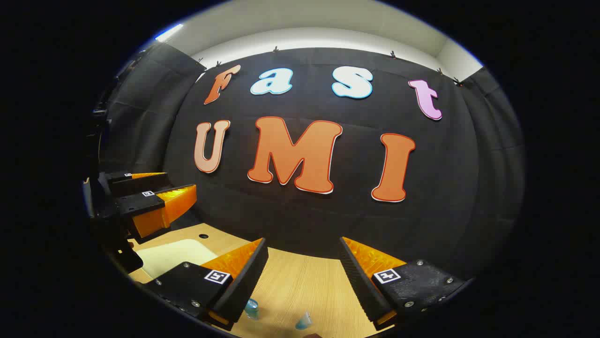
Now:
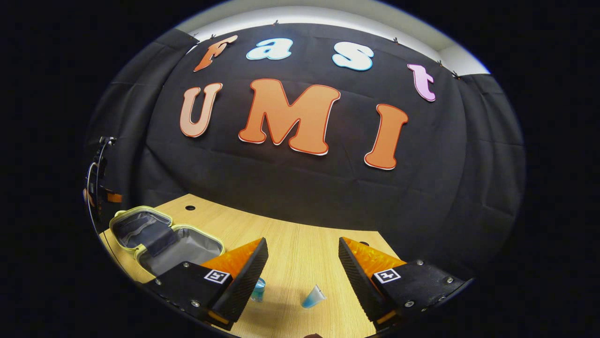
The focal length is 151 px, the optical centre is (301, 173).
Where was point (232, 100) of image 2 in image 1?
[240, 138]
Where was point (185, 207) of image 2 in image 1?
[199, 235]
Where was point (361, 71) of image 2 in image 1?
[362, 99]
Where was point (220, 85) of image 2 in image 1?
[228, 123]
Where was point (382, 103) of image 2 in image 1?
[386, 132]
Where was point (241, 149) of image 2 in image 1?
[250, 187]
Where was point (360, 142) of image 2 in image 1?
[366, 176]
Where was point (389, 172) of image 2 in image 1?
[398, 204]
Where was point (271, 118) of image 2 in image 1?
[276, 158]
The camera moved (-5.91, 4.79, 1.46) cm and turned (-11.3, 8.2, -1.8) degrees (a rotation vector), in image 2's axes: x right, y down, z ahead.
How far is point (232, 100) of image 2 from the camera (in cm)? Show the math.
Same point in image 1: (240, 138)
Lens distortion: too large to triangulate
Estimated depth ≈ 51.0 cm
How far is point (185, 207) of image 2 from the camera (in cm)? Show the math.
Same point in image 1: (199, 235)
Lens distortion: too large to triangulate
Estimated depth ≈ 53.4 cm
